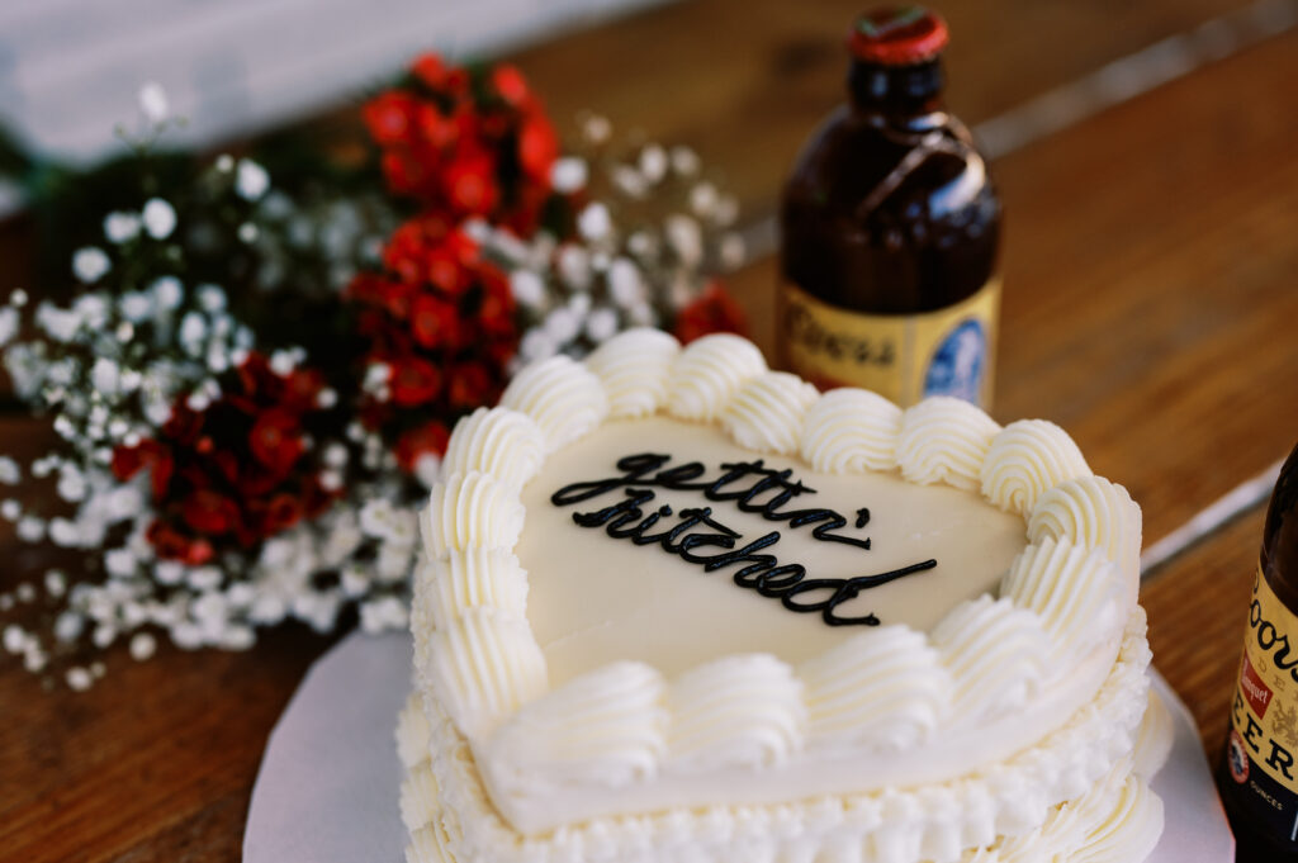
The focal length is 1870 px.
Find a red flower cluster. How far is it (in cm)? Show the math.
Position in the image: (434, 332)
Opposite edges: (413, 468), (439, 218)
Size in the image = √((439 - 413)² + (468 - 218)²) = 251 px
Real size ≈ 7.5 cm
Depth = focal length × real size / size in the image = 1870 × 7.5 / 251 = 55.9 cm
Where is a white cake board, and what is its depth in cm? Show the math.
Position in the image: (361, 773)
Opposite edges: (268, 758), (1218, 805)
Size in the image = √((1218 - 268)² + (805 - 758)²) = 951 px
Real size ≈ 25.8 cm
Depth = focal length × real size / size in the image = 1870 × 25.8 / 951 = 50.7 cm
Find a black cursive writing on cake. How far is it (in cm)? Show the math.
Position in the image: (724, 539)
Opposite edges: (563, 487), (932, 568)
Size in the image = √((932 - 563)² + (568 - 487)²) = 378 px
Real size ≈ 9.6 cm
Depth = focal length × real size / size in the image = 1870 × 9.6 / 378 = 47.5 cm
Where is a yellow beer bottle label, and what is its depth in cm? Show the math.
Position in the image: (894, 345)
Opposite edges: (778, 340), (994, 354)
Size in the image = √((994 - 778)² + (354 - 340)²) = 216 px
Real size ≈ 6.6 cm
Depth = focal length × real size / size in the image = 1870 × 6.6 / 216 = 57.1 cm
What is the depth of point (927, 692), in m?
0.420
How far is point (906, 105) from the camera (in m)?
0.546
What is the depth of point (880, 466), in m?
0.488
